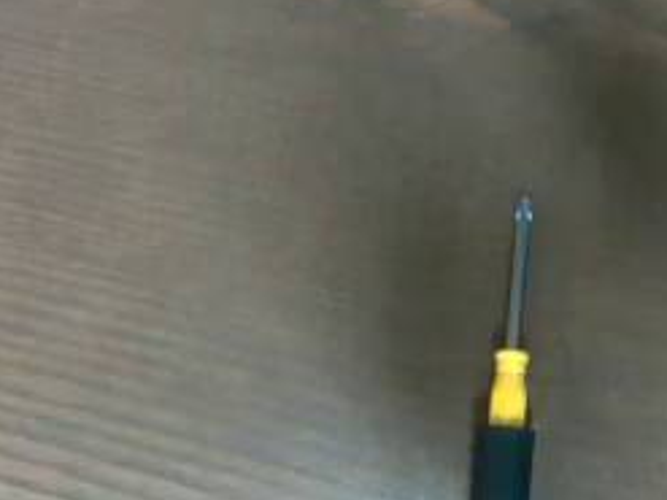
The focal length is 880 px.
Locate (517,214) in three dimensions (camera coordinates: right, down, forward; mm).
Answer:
(60, -12, 283)

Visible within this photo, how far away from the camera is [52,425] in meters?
0.291

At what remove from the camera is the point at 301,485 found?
27.2 cm

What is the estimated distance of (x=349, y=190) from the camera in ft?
0.968

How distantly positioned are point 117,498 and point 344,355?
3.21 inches

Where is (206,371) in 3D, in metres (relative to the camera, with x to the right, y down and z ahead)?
(-0.039, 0.039, 0.287)

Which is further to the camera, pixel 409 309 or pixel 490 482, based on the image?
pixel 409 309

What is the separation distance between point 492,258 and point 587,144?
0.164 ft

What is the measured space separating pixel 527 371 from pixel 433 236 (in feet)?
0.175

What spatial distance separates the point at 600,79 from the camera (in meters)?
0.291

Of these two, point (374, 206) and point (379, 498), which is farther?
point (374, 206)

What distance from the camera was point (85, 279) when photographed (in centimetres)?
30.2

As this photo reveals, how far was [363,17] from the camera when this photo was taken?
1.019ft

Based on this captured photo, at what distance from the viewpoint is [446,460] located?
0.266m

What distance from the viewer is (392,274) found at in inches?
11.21

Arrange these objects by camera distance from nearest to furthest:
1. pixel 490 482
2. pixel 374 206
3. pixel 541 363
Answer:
pixel 490 482 → pixel 541 363 → pixel 374 206

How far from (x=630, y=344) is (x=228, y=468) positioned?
0.131m

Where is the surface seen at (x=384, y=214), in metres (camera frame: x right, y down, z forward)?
(0.017, -0.011, 0.291)

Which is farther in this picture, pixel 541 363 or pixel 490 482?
pixel 541 363

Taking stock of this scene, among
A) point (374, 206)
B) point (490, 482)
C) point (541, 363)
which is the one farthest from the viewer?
point (374, 206)

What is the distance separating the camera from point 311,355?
282 millimetres

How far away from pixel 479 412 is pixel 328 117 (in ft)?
0.360

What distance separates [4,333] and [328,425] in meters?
0.107
